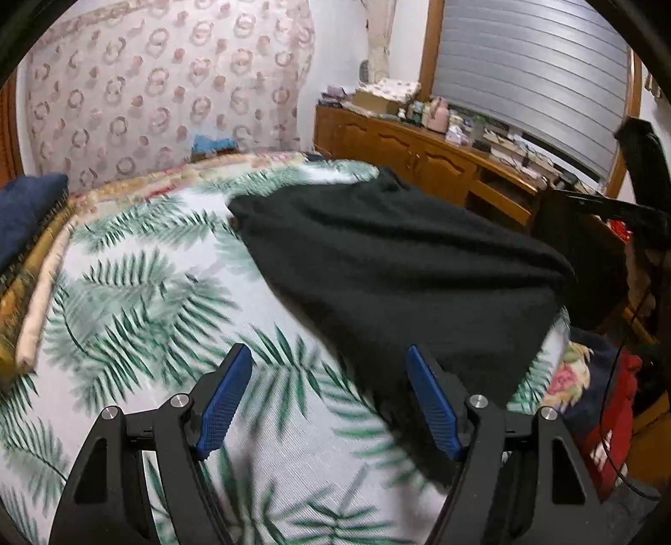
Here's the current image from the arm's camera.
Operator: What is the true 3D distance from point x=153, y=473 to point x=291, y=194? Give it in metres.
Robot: 0.283 metres.
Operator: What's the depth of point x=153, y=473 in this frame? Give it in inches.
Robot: 3.4 inches.
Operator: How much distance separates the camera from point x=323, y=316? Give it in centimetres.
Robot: 17.7 centimetres.
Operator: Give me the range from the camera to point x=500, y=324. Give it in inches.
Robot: 6.9 inches.
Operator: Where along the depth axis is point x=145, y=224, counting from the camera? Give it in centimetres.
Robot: 25.8 centimetres.
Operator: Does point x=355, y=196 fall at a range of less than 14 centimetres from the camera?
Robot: No.
